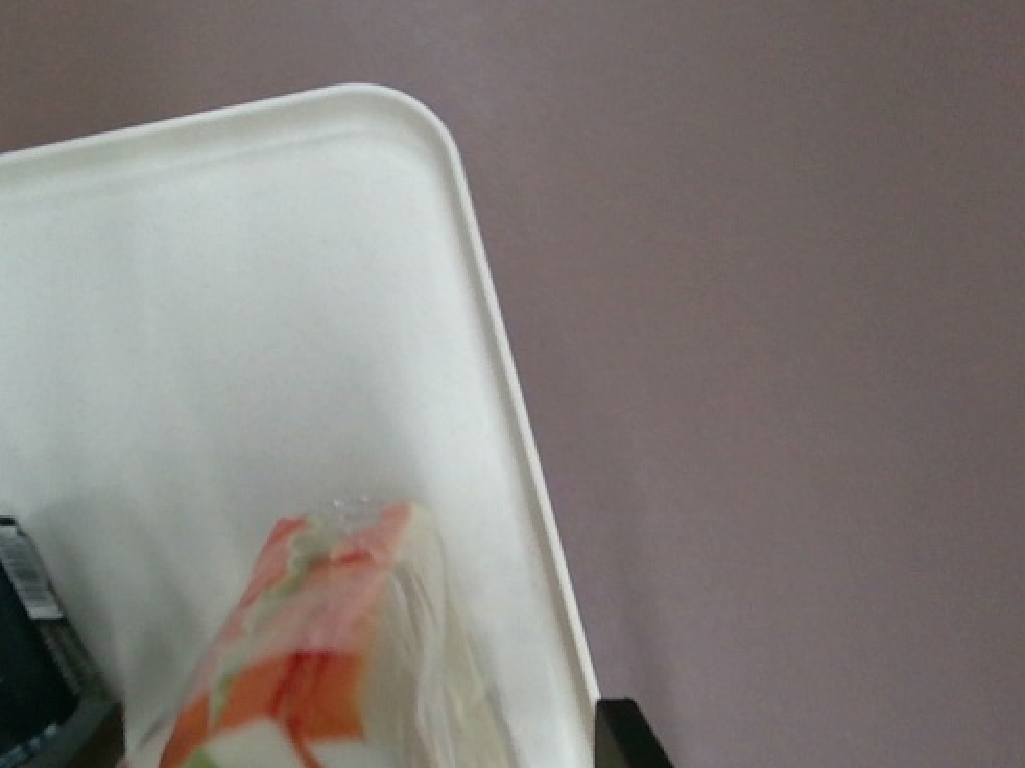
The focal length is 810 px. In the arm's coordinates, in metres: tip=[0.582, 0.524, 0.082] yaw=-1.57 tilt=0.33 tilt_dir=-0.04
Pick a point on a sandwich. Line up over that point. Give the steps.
Sandwich: pixel (326, 725)
Where the gripper would land: (369, 706)
Gap right in the picture ≈ -0.008 m
Gap up in the picture ≈ -0.002 m
Picture right, in the arm's axes = (cos(yaw), sin(yaw)) = (cos(-1.57), sin(-1.57)) = (0.001, -1.000)
Picture up, in the arm's axes = (-sin(yaw), cos(yaw)) = (1.000, 0.001)
Move = gap right × picture right + gap up × picture up = -0.008 × (0.001, -1.000) + (-0.002) × (1.000, 0.001) = (-0.002, 0.008) m
Goal = tip + move = (0.582, 0.524) + (-0.002, 0.008) = (0.580, 0.532) m
Length of the move = √((-0.002)² + 0.008²) = 0.008 m
Already lined up (within 0.02 m)? 0.008 < 0.02, so yes
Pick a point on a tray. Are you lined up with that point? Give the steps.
Tray: pixel (159, 347)
Where the gripper would land: (369, 706)
Gap right in the picture ≈ -0.073 m
Gap up in the picture ≈ 0.104 m
Picture right, in the arm's axes = (cos(yaw), sin(yaw)) = (cos(-1.57), sin(-1.57)) = (0.001, -1.000)
Picture up, in the arm's axes = (-sin(yaw), cos(yaw)) = (1.000, 0.001)
Move = gap right × picture right + gap up × picture up = -0.073 × (0.001, -1.000) + 0.104 × (1.000, 0.001) = (0.104, 0.073) m
Goal = tip + move = (0.582, 0.524) + (0.104, 0.073) = (0.686, 0.597) m
Length of the move = √(0.104² + 0.073²) = 0.127 m
Lined up (within 0.02 m)? 0.127 ≥ 0.02, so no
